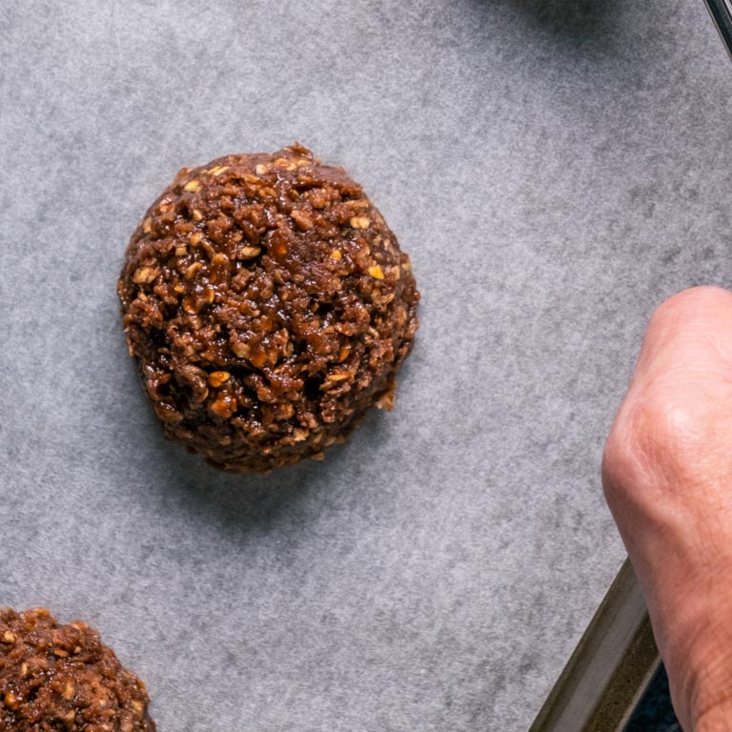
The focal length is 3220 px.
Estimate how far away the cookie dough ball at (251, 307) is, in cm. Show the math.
Endpoints: (267, 153), (267, 471)
True span ≈ 5.5 cm
Span in the image = 471 − 153 = 318 px
Distance from the camera = focal length × true span ÷ span in the image = 3220 × 5.5 ÷ 318 = 55.7 cm
